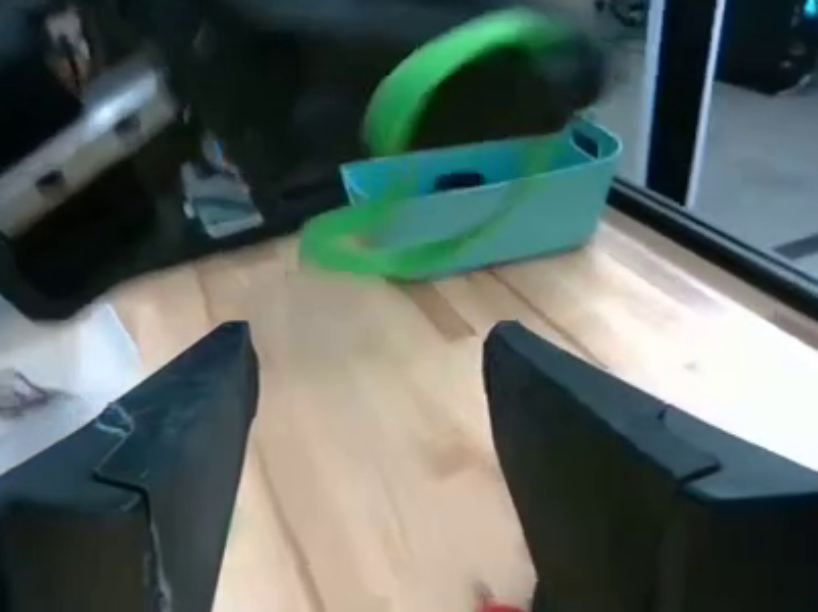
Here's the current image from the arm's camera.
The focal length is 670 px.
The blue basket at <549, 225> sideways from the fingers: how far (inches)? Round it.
6 inches to the right, approximately.
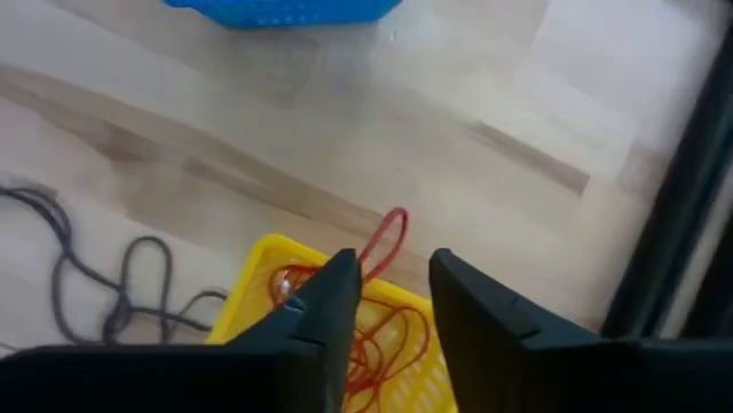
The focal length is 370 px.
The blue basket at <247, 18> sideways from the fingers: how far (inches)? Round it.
3 inches to the left, approximately.
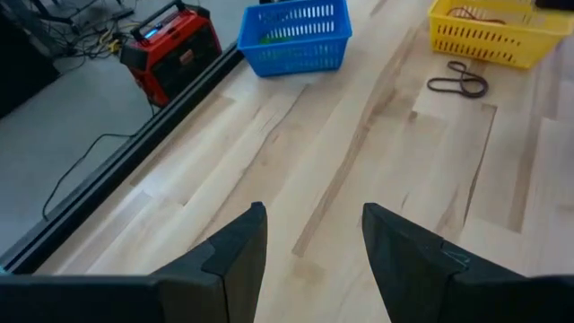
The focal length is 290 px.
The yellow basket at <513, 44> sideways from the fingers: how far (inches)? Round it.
10 inches to the right, approximately.
